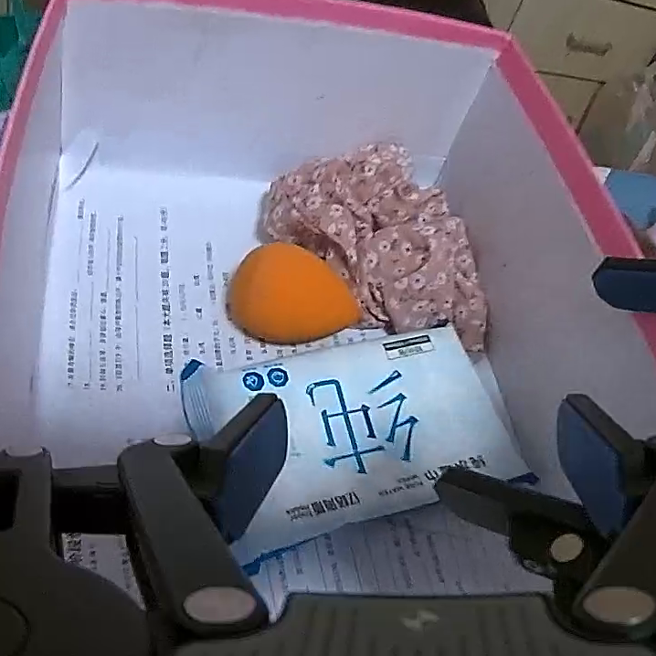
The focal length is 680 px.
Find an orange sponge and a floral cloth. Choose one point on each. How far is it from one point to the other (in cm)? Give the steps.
Orange sponge: at (289, 295), depth ≈ 26.9 cm
Floral cloth: at (384, 234), depth ≈ 30.6 cm
Difference across the image ≈ 4.4 cm
Depth difference = 30.6 - 26.9 = 3.7 cm
Total distance = √(difference across the image² + depth difference²) = √(4.4² + 3.7²) = 5.7 cm
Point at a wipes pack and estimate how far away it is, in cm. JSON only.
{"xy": [358, 426], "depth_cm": 25.4}
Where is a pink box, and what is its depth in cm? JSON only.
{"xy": [259, 0], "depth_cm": 26.8}
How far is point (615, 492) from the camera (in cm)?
10.8
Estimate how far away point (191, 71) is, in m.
0.285
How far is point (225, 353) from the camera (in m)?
0.275
